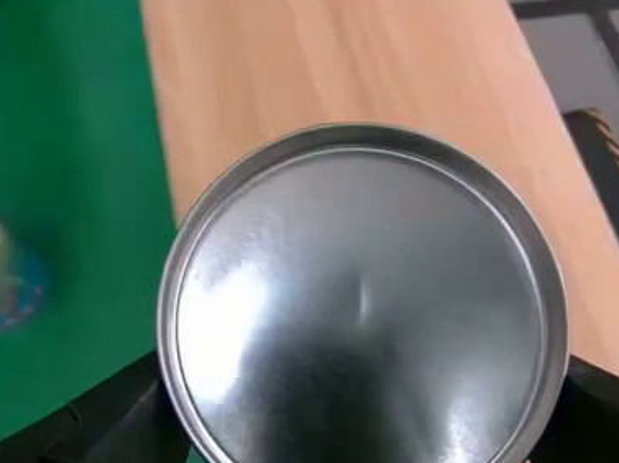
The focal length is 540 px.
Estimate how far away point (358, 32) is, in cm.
28.3
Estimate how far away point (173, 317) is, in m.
0.079
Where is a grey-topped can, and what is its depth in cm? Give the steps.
Position in the image: (362, 330)
Endpoints: (158, 330), (567, 330)
Apparent span = 567 - 158 = 409 px
Real span ≈ 6.1 cm
Depth = focal length · real span / apparent span = 540 · 6.1 / 409 = 8.1 cm
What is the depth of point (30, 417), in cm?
34.0
